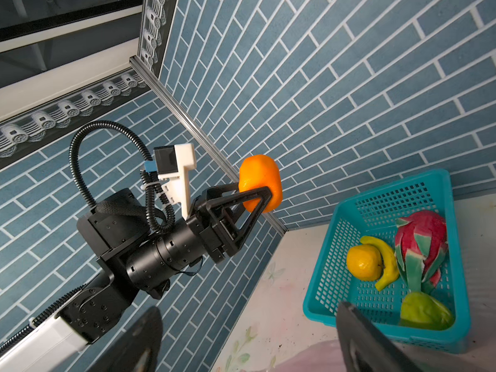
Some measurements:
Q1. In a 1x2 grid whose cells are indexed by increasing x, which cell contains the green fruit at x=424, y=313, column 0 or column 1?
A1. Column 1

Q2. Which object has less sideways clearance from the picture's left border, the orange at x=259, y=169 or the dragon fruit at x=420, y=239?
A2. The orange

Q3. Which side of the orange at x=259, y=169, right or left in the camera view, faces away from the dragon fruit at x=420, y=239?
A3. Left

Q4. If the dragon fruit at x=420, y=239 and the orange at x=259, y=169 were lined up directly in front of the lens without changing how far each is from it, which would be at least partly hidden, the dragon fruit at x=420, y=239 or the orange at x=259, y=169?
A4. The dragon fruit

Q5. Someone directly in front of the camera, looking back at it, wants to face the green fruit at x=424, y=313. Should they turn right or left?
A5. Left

